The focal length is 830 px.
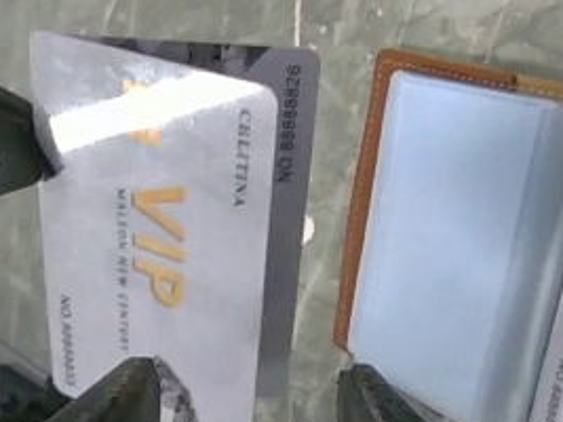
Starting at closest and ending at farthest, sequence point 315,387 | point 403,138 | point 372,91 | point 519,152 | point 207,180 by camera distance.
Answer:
point 207,180, point 519,152, point 403,138, point 372,91, point 315,387

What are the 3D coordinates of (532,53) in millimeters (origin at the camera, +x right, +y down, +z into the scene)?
(68, -42, 228)

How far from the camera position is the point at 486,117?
227 mm

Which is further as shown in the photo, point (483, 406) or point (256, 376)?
point (483, 406)

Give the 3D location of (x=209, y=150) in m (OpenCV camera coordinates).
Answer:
(-0.012, -0.010, 0.145)

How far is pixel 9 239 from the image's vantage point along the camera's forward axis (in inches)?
22.96

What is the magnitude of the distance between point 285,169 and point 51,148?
0.169 feet

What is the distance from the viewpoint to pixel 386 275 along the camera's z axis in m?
0.26

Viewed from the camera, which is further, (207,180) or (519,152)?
(519,152)

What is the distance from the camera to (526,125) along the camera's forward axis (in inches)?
8.57

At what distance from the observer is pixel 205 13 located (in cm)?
35.9

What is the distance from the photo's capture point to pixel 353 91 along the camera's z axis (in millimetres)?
286

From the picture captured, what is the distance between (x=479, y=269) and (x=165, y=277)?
10.5 centimetres

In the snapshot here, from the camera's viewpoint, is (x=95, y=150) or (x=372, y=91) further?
(x=372, y=91)

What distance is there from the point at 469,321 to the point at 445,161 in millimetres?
46

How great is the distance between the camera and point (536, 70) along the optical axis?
0.745 feet

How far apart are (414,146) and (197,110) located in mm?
116

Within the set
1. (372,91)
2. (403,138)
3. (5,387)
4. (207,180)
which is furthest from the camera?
(5,387)

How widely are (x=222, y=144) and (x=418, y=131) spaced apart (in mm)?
115

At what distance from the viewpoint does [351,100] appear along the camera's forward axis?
0.943ft

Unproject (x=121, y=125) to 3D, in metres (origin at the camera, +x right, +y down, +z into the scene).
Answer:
(-0.029, -0.016, 0.154)

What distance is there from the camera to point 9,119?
161 millimetres
